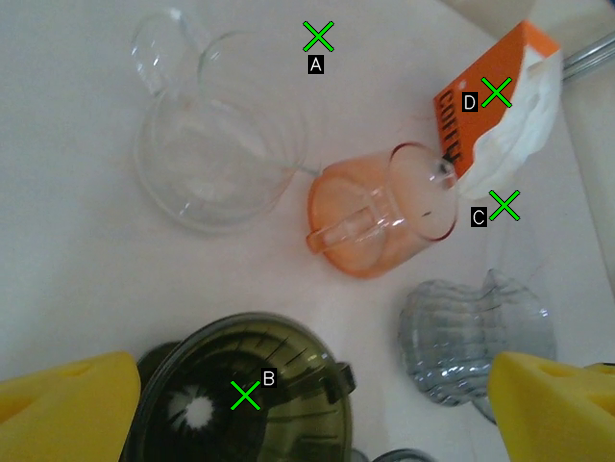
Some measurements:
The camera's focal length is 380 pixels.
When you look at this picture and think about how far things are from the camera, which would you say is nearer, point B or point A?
point B
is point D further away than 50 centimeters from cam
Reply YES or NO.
NO
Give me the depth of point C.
50.2 centimeters
